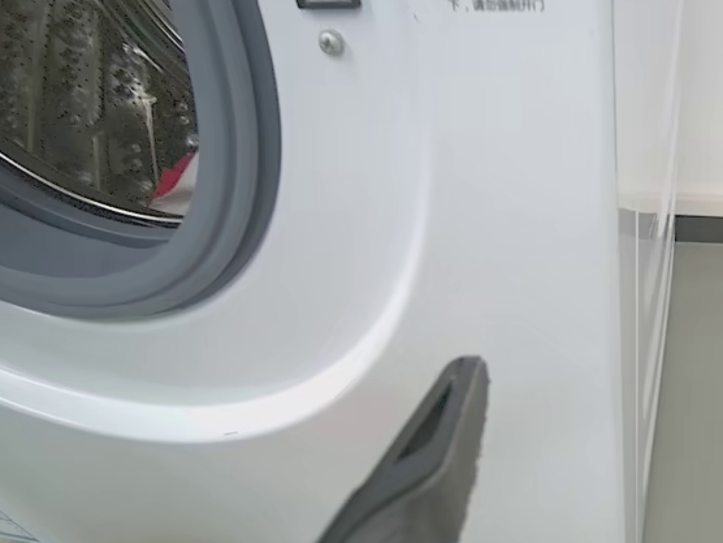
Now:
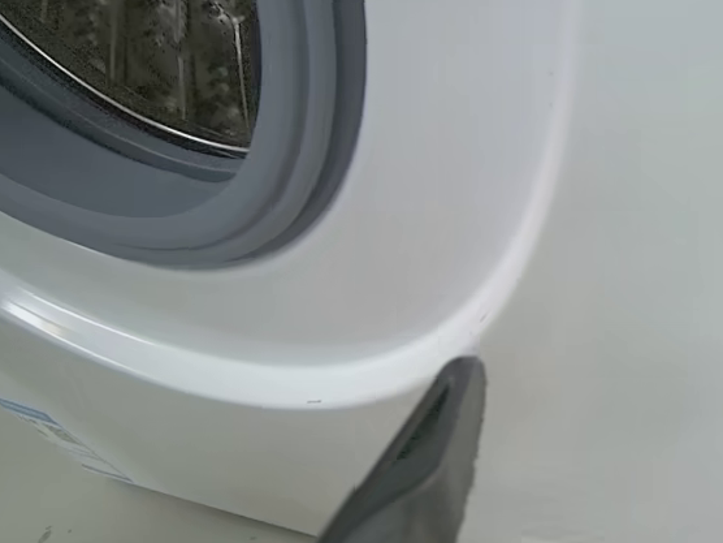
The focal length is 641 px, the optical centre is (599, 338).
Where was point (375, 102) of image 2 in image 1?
[287, 184]
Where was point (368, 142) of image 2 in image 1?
[282, 214]
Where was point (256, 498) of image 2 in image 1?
[169, 541]
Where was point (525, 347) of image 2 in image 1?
[411, 368]
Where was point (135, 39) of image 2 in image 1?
[52, 120]
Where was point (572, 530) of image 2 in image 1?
[465, 535]
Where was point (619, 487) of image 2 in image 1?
[498, 487]
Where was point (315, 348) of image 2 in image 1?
[232, 386]
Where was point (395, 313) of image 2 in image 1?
[304, 350]
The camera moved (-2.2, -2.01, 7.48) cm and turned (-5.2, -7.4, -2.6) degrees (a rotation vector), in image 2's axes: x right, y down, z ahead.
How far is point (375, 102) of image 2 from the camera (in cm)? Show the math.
In image 1: (287, 184)
Lens distortion: small
With the camera's turn undone = (287, 184) rotated by (5.2, 7.4, 2.6) degrees = (385, 119)
Shift in y = 119 - 102 = 17 px
Pixels from centre = 119 - 338 = -219 px
Depth = (focal length * move down - pixels from centre * move ahead) / shift = (641 * (-2.01) - (-219) * 7.48) / 17 = (-1288.41 - (-1638.12)) / 17 = 349.71 / 17 = 20.6 cm
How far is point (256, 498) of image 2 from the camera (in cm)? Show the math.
In image 1: (169, 541)
Lens distortion: too large to triangulate
Depth ~ 47.7 cm
